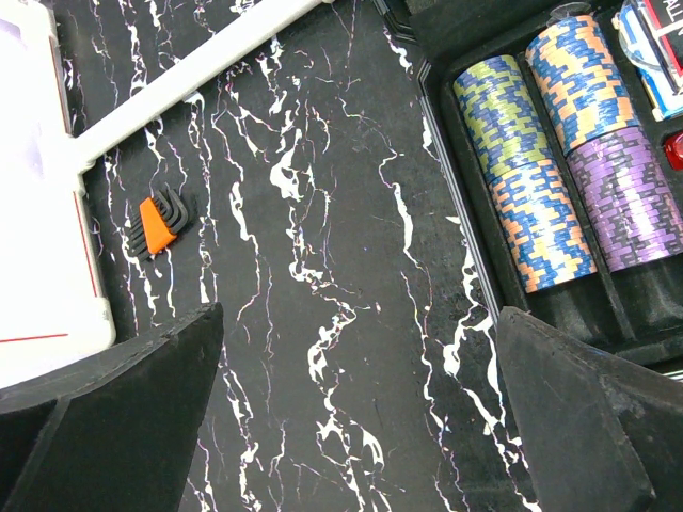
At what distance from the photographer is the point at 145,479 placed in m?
0.10

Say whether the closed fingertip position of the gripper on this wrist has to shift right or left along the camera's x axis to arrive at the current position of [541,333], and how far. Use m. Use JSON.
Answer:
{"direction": "right", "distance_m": 0.045}

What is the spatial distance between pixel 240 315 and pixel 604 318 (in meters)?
0.28

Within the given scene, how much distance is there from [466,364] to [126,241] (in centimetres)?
35.3

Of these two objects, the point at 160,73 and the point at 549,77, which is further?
the point at 160,73

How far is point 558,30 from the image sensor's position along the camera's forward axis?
24.1cm

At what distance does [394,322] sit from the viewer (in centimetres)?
32.8

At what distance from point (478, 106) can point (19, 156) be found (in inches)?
19.03

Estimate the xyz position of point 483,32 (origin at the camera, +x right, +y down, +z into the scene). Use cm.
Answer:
(8.1, -12.6, 25.7)

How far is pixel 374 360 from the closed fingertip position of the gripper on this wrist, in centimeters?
19.4

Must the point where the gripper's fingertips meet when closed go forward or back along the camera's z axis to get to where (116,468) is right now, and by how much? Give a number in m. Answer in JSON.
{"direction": "back", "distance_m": 0.060}

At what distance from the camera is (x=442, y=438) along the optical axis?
0.31m

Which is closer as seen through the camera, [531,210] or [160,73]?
[531,210]

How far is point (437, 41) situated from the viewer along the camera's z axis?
0.858 ft

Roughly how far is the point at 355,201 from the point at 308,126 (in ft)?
0.25

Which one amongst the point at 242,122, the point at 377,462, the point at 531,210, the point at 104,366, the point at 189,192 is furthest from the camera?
the point at 189,192

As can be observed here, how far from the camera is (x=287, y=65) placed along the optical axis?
0.39 m

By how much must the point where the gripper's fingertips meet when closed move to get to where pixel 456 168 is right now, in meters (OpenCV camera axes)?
(0.063, -0.071, 0.122)

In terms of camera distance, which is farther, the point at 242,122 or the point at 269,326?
the point at 242,122

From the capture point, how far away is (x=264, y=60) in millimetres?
397

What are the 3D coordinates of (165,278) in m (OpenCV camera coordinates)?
(-0.165, 0.022, 0.442)

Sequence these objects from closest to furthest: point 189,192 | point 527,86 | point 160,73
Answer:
point 527,86, point 189,192, point 160,73

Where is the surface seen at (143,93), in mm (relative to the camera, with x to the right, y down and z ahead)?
(-184, -152, 439)

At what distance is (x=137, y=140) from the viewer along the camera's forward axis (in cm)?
47.1

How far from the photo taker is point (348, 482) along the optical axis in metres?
0.34

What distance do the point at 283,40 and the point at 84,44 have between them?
0.28 m

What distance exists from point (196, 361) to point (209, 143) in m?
0.33
